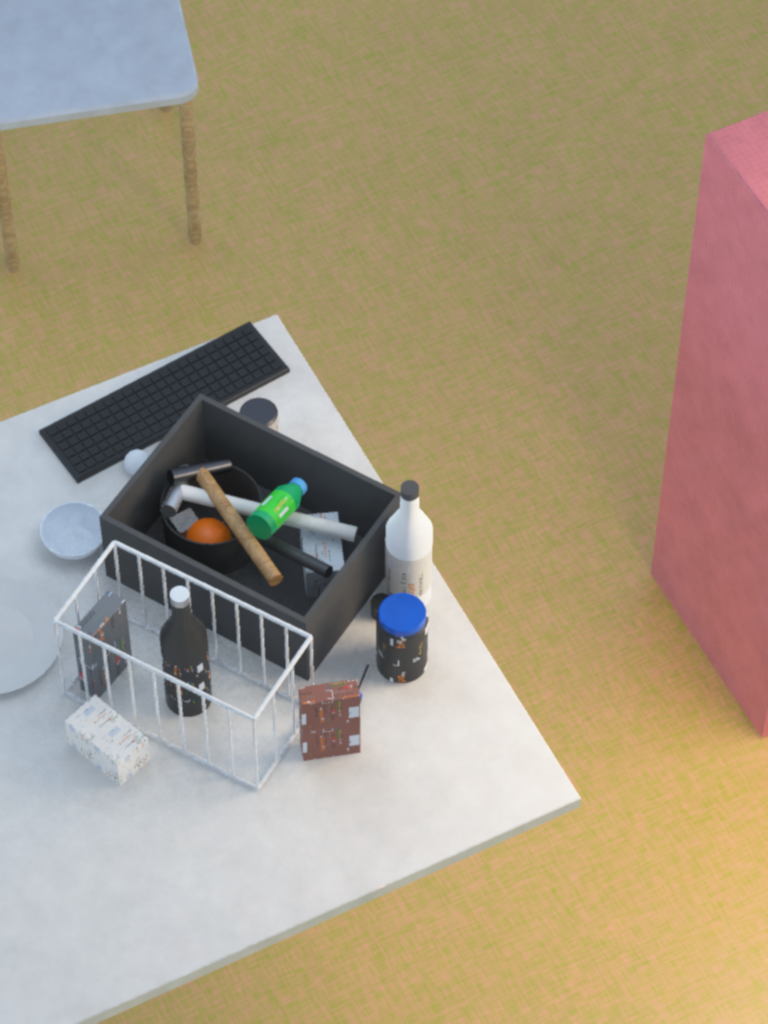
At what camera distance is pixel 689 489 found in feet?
18.736

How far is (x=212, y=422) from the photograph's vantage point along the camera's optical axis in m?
5.331

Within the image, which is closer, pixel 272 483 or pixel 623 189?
pixel 272 483

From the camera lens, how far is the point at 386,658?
16.786 feet

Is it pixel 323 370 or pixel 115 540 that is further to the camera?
pixel 323 370

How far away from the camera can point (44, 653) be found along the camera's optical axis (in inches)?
204.22

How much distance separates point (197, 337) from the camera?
6406 millimetres

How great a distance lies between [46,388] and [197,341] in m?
0.322

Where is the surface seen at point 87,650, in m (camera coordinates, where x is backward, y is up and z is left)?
(-5.037, -0.221, 0.473)

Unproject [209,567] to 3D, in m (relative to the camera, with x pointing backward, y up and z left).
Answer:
(-5.267, -0.093, 0.291)

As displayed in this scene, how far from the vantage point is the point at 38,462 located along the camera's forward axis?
5429mm

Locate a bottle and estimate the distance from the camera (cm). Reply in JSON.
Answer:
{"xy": [409, 547], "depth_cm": 509.8}

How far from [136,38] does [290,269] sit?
588 mm

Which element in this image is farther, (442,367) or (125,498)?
(442,367)

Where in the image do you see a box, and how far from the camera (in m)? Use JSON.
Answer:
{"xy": [329, 719], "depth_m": 4.992}

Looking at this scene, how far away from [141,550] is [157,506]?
0.188m

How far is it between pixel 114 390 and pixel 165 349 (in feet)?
2.872

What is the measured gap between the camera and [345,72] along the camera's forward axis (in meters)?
6.835

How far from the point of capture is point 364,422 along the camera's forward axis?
6281 millimetres
